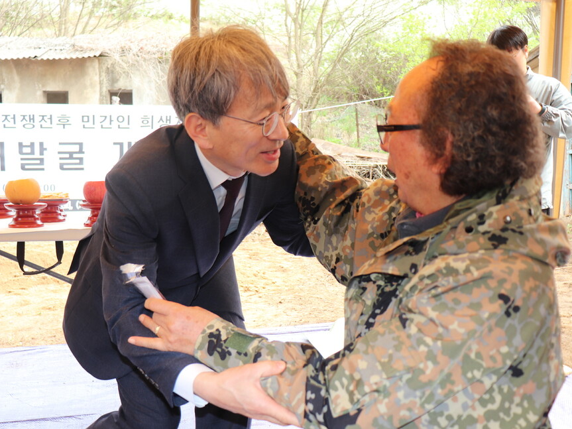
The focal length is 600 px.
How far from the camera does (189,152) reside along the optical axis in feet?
4.67

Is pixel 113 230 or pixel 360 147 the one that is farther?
pixel 360 147

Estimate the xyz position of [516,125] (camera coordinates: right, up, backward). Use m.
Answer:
(0.39, 0.15, -1.03)

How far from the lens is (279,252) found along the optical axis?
643 centimetres

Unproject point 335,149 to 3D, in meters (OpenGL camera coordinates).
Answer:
(0.51, 0.67, -6.26)

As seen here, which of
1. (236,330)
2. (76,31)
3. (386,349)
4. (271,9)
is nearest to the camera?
(386,349)

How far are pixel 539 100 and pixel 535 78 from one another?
4.3 inches

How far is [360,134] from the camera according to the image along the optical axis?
6365mm

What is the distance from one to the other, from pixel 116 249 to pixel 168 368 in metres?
0.30

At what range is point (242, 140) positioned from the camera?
137 centimetres

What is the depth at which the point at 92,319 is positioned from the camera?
1595 millimetres

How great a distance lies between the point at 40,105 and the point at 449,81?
401 centimetres

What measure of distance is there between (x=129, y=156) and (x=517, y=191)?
85 cm

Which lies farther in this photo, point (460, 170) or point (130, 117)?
point (130, 117)

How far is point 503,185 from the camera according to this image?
1.07m

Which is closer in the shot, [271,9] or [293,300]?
[293,300]

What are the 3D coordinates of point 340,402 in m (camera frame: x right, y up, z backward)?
(0.09, -0.32, -1.03)

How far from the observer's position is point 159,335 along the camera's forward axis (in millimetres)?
1295

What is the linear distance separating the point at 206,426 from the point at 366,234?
27.6 inches

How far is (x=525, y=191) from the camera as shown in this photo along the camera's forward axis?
42.1 inches

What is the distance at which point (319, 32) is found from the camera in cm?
676

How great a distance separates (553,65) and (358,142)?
7.15ft

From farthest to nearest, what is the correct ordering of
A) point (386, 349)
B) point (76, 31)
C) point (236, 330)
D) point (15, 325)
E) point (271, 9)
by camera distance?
1. point (271, 9)
2. point (76, 31)
3. point (15, 325)
4. point (236, 330)
5. point (386, 349)
